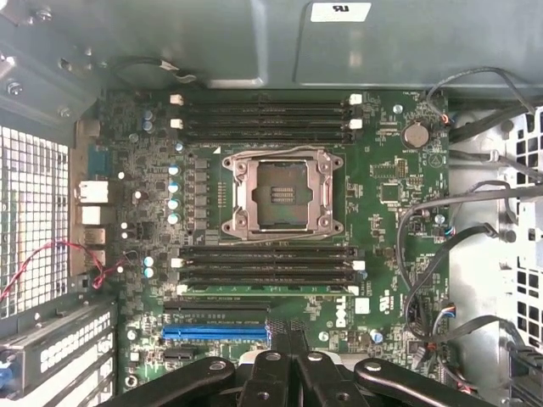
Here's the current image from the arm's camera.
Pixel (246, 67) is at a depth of 10 inches.
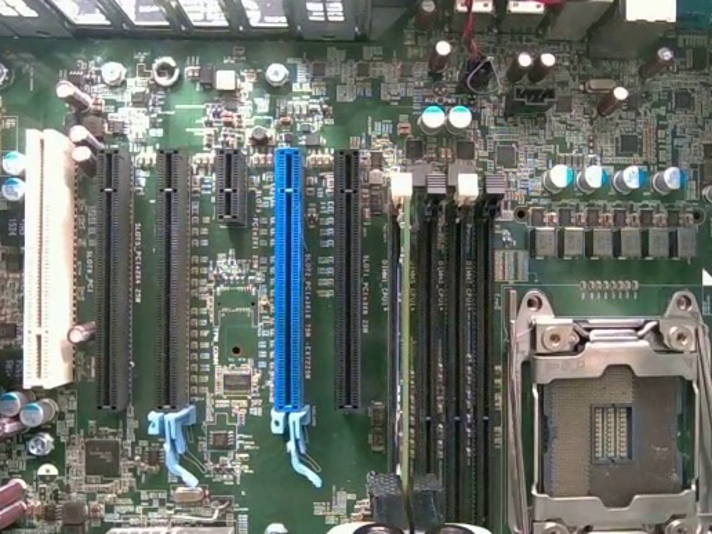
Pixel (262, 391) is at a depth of 8 inches.
